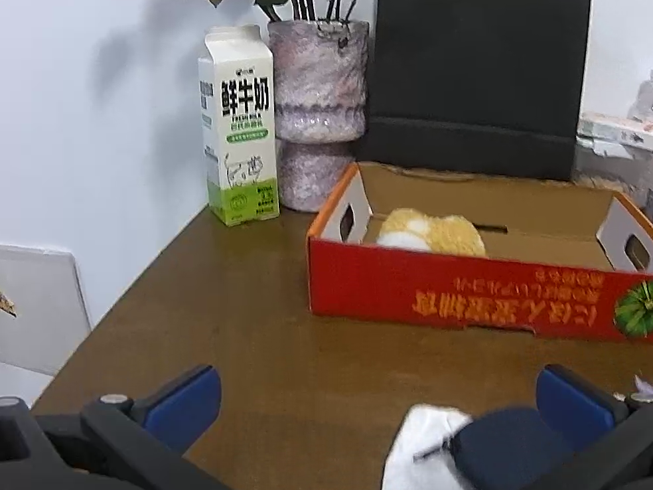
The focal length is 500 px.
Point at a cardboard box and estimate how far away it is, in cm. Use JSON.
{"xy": [622, 281], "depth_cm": 36.5}
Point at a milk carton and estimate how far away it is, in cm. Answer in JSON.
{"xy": [235, 69], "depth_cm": 50.9}
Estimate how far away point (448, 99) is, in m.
0.561
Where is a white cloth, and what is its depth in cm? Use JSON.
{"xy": [409, 483], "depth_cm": 24.9}
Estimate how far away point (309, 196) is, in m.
0.617
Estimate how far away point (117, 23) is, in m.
0.636
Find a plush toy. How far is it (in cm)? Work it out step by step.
Location: (413, 231)
Opposite edges: (381, 225), (480, 238)
Span in the image = √((480 - 381)² + (238 - 225)²) = 100 px
Actual span ≈ 9.5 cm
Distance = focal length × actual span / span in the image = 500 × 9.5 / 100 = 47.5 cm
